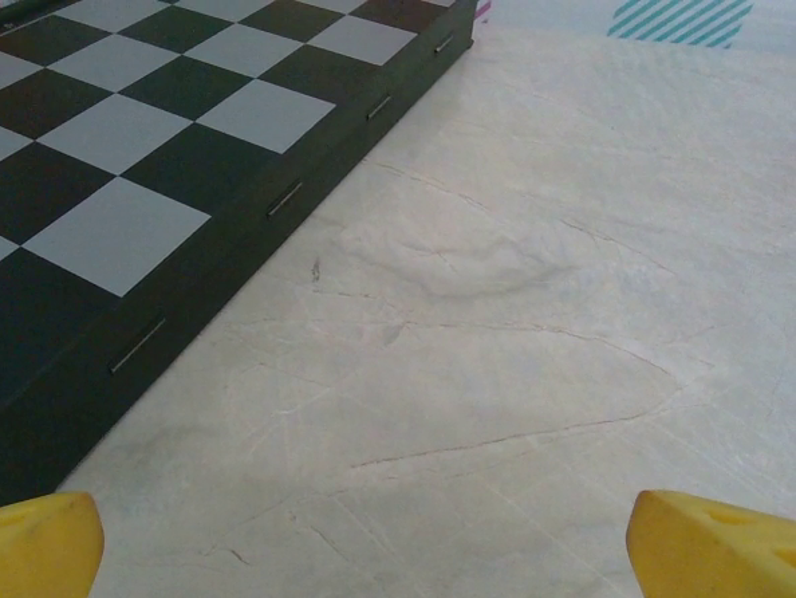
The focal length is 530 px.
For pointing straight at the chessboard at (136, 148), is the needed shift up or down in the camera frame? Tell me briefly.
Up.

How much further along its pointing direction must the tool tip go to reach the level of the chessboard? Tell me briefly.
Around 12.8 centimetres forward.

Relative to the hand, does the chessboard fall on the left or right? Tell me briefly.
Left, judging by the image.

